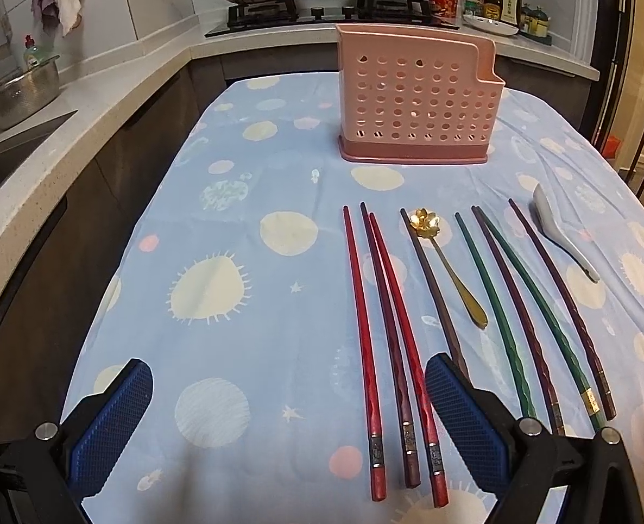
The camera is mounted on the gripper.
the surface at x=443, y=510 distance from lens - 0.142 m
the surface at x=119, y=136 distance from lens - 0.461 m
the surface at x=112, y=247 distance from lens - 0.460 m
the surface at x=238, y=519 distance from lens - 0.142 m
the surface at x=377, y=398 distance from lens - 0.191 m
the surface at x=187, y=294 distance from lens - 0.245 m
